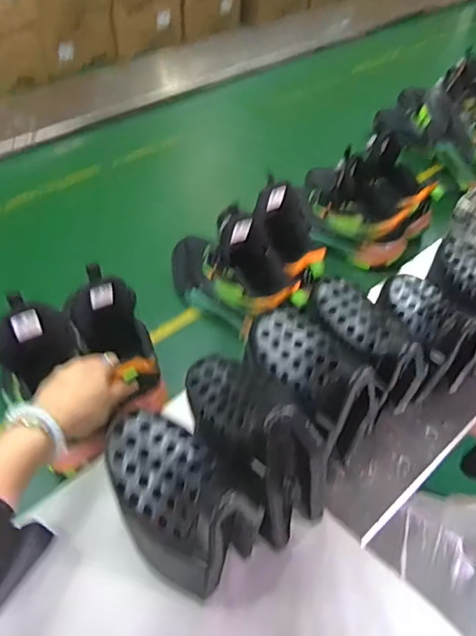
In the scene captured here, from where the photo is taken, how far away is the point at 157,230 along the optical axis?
1319 mm

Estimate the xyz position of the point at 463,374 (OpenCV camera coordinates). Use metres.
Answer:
(0.296, 0.074, 0.657)

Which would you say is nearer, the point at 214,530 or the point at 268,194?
the point at 214,530

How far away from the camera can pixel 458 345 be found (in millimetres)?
578

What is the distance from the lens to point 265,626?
440 millimetres

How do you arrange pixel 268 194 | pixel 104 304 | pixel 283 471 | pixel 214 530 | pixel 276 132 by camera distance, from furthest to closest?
pixel 276 132, pixel 268 194, pixel 104 304, pixel 283 471, pixel 214 530

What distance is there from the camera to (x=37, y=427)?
0.426 m

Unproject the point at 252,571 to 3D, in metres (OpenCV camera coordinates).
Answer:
(0.014, 0.235, 0.465)

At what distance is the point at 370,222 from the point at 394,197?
0.323 ft

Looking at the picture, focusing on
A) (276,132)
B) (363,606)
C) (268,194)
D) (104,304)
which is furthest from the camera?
(276,132)

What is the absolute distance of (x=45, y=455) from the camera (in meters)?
0.430

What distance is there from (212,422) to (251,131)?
1.088 metres

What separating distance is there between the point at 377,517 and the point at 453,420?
172 mm

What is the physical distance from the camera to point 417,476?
0.584 m

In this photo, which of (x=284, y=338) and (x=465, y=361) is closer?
(x=284, y=338)

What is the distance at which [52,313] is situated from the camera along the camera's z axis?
58.6 centimetres

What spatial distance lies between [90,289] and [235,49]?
1637 millimetres

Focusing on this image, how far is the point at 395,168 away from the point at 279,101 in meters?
0.545

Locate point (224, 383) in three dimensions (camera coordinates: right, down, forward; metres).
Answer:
(-0.012, 0.057, 0.439)

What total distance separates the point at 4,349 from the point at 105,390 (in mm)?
142

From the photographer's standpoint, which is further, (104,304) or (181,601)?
(104,304)

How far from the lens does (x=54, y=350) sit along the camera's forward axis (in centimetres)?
59.7

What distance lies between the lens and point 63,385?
1.634 ft
